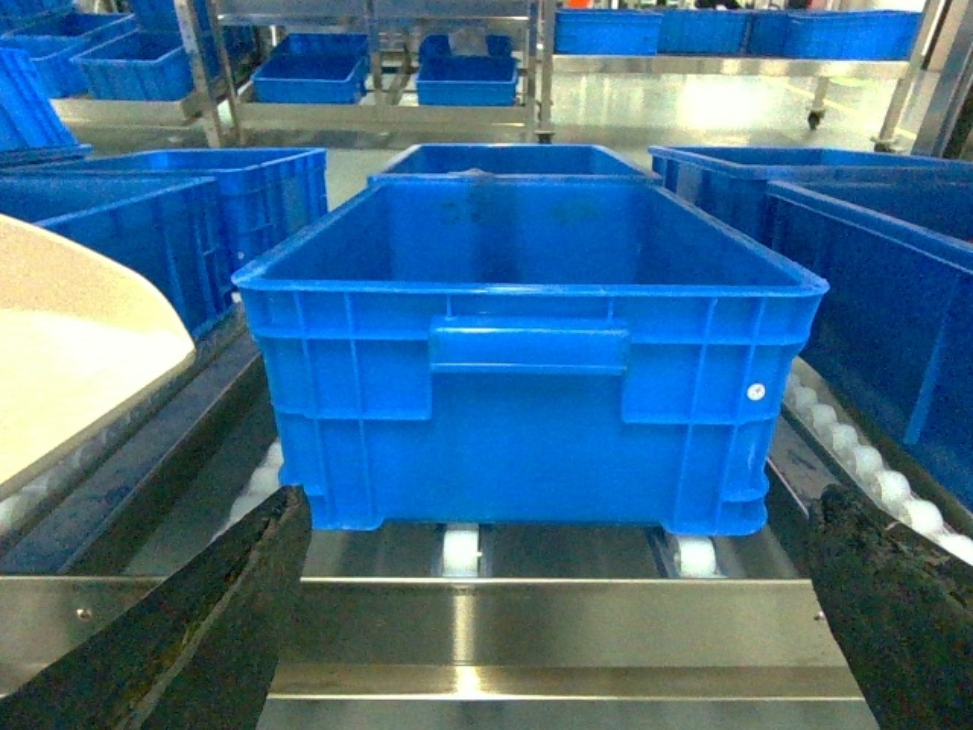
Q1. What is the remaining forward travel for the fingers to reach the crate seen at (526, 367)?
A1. 200 mm or so.

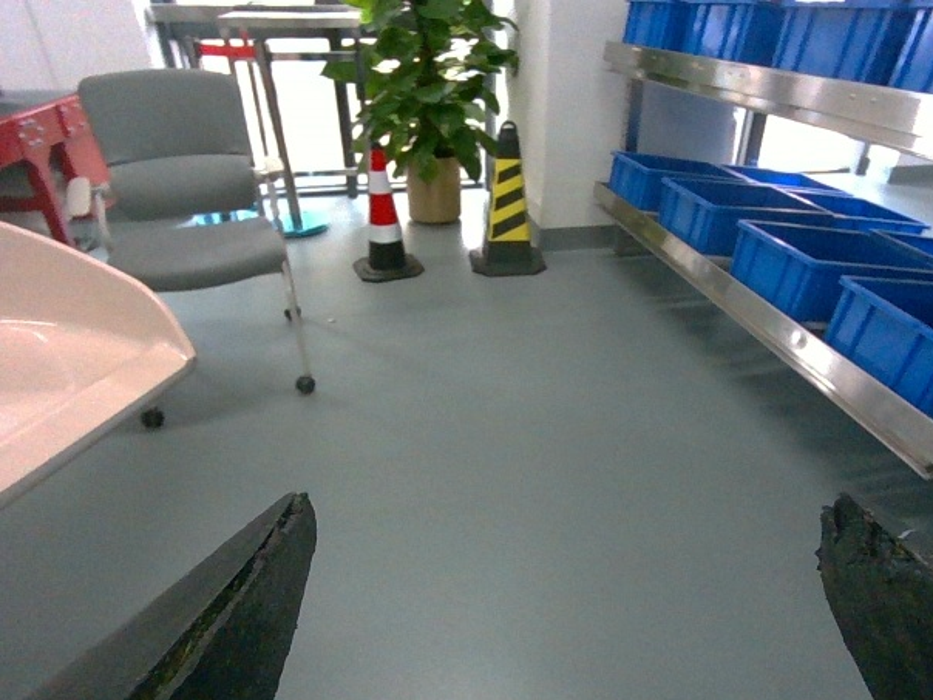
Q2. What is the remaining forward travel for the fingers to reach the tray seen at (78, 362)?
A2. 165 mm or so.

